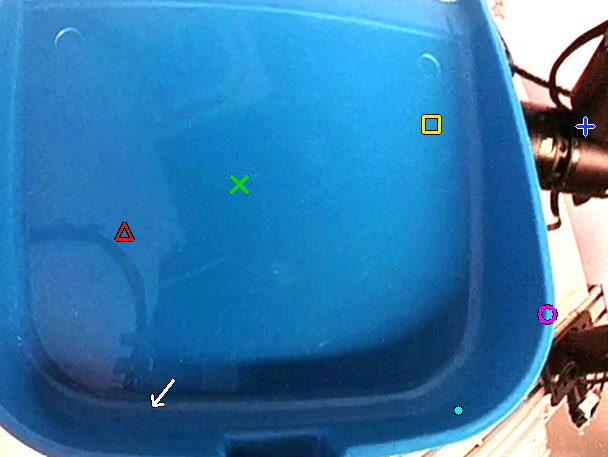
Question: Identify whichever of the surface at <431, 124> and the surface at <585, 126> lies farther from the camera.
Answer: The surface at <585, 126>.

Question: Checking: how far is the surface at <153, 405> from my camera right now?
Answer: 94 mm.

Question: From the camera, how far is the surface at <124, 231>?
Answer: 101 mm.

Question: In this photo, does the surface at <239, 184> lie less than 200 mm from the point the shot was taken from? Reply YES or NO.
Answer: YES.

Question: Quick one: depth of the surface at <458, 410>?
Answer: 93 mm.

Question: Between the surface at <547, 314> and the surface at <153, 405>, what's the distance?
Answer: 81 mm.

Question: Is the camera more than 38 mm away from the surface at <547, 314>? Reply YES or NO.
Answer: YES.

